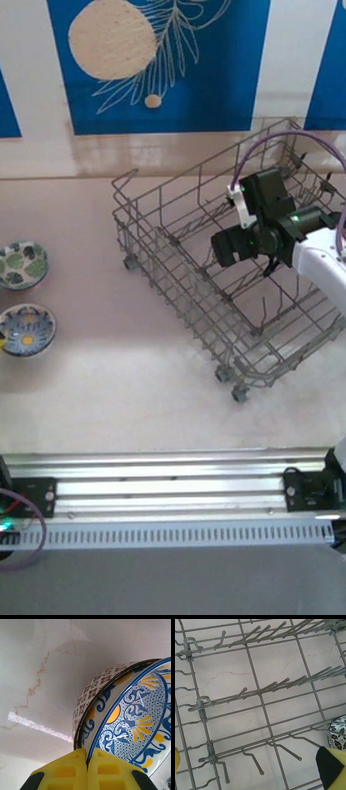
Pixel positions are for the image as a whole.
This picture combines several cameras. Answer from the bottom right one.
The dark patterned bowl at 342,742 lies ahead of the gripper tips, along the gripper axis, by 143 millimetres.
Measured left/right from the fingertips, the dark patterned bowl at 342,742 sits 185 millimetres right.
